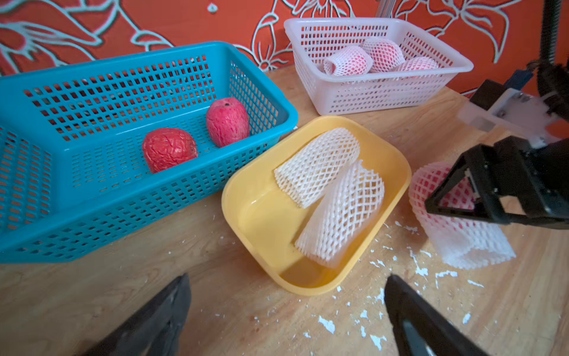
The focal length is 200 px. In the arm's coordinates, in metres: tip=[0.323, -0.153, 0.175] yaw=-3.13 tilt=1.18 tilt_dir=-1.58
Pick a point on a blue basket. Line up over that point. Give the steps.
Blue basket: at (81, 192)
Spot straight below the gripper: (279, 323)
Gap right in the image ≈ -0.289 m
Gap up in the image ≈ 0.142 m
Image right, in the arm's axes = (cos(yaw), sin(yaw)) = (cos(-3.13), sin(-3.13)) = (-1.000, -0.012)
Image up, in the arm's axes = (-sin(yaw), cos(yaw)) = (0.012, -1.000)
Move = gap right * image right + gap up * image up = -0.289 * (-1.000, -0.012) + 0.142 * (0.012, -1.000) = (0.291, -0.139) m
Goal = tip + move = (0.323, -0.153) + (0.291, -0.139) = (0.614, -0.292) m
Distance to move = sqrt(0.291^2 + (-0.139)^2) = 0.322 m
Lined up already (within 0.02 m)? 0.322 >= 0.02, so no
